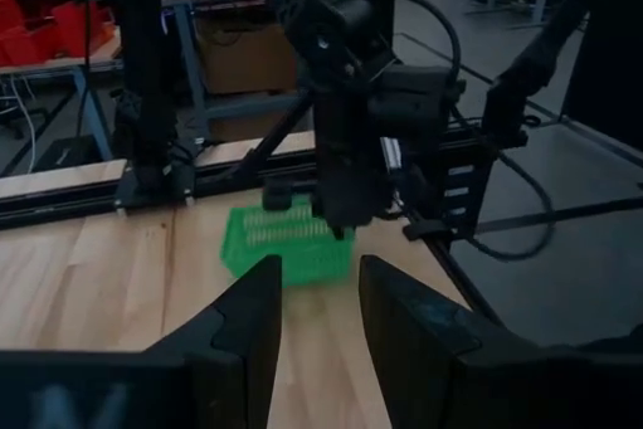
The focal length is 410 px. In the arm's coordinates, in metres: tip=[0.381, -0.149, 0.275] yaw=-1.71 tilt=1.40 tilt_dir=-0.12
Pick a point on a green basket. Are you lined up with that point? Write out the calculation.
Green basket: pixel (291, 234)
Spot straight below the gripper: below the image
Gap right in the image ≈ -0.022 m
Gap up in the image ≈ 0.311 m
Image right, in the arm's axes = (cos(yaw), sin(yaw)) = (cos(-1.71), sin(-1.71)) = (-0.139, -0.990)
Image up, in the arm's axes = (-sin(yaw), cos(yaw)) = (0.990, -0.139)
Move = gap right * image right + gap up * image up = -0.022 * (-0.139, -0.990) + 0.311 * (0.990, -0.139) = (0.311, -0.021) m
New position = tip + move = (0.381, -0.149) + (0.311, -0.021) = (0.692, -0.170) m
Length of the move = sqrt(0.311^2 + (-0.021)^2) = 0.312 m
Lined up (within 0.02 m)? 0.312 >= 0.02, so no
